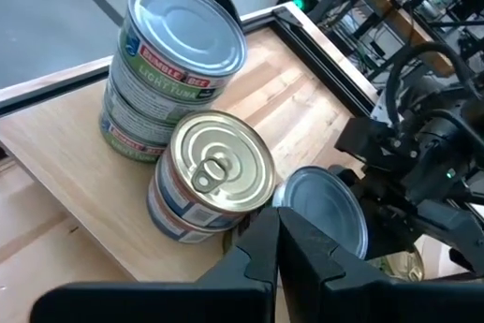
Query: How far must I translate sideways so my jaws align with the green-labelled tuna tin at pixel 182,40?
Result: Left by 56 millimeters.
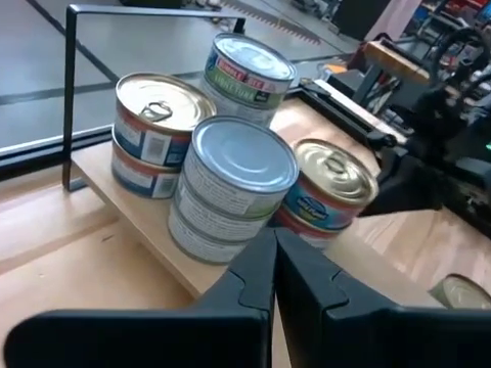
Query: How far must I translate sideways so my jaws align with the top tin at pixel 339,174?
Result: Right by 69 millimeters.
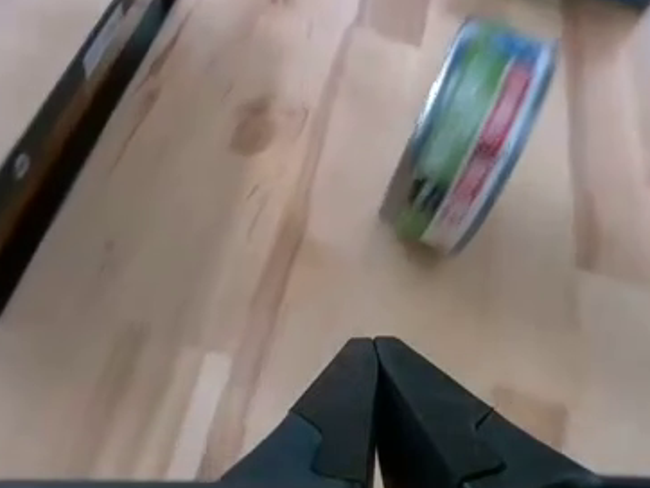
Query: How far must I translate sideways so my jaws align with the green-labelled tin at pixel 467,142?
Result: Right by 37 millimeters.
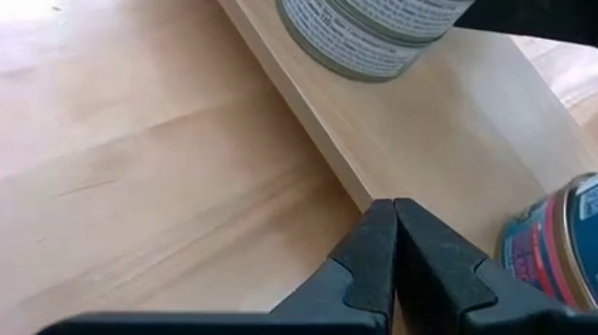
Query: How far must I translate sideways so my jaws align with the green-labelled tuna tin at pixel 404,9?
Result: Right by 11 millimeters.
